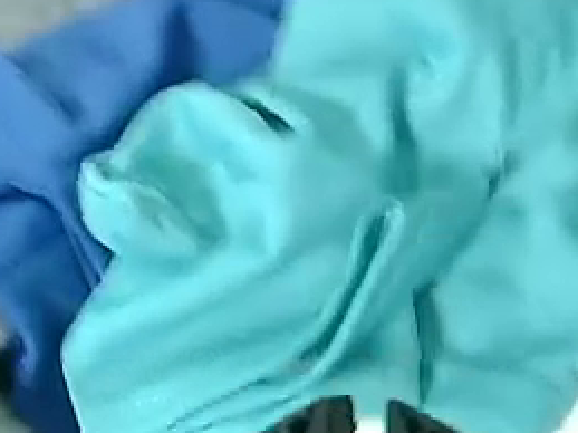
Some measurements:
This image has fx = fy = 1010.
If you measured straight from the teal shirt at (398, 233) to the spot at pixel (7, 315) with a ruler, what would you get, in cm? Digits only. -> 10.1
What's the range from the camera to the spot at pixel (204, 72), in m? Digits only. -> 0.325
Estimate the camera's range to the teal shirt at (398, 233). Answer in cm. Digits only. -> 25.6
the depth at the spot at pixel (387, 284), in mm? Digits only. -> 261
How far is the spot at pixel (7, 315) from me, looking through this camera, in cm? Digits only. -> 26.6
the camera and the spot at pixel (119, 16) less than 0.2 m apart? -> no
